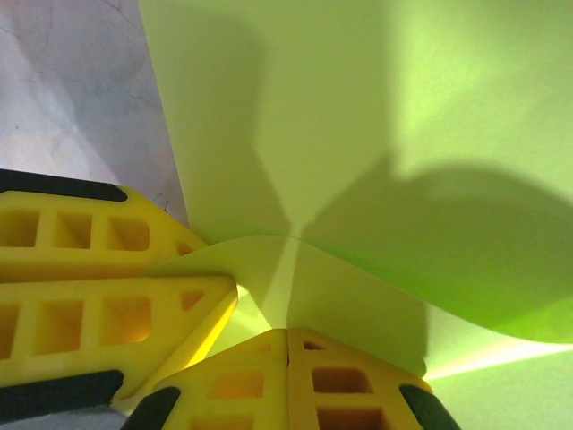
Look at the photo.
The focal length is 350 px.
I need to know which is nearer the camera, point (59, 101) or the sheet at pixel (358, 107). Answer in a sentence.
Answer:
Of point (59, 101) and the sheet at pixel (358, 107), the lower depth value goes to the sheet at pixel (358, 107).
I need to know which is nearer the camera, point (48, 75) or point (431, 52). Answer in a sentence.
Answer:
Of point (48, 75) and point (431, 52), the lower depth value goes to point (431, 52).
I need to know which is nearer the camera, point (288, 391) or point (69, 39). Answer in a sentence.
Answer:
Of point (288, 391) and point (69, 39), the lower depth value goes to point (288, 391).
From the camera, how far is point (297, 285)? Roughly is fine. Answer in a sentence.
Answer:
Point (297, 285) has a depth from the camera of 8 cm.
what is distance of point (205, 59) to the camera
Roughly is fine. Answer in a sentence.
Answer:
In this image, the depth of point (205, 59) is roughly 7 cm.
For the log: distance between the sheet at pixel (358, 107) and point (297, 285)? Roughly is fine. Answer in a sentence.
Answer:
Measured point to point, the sheet at pixel (358, 107) and point (297, 285) are 4 cm apart.
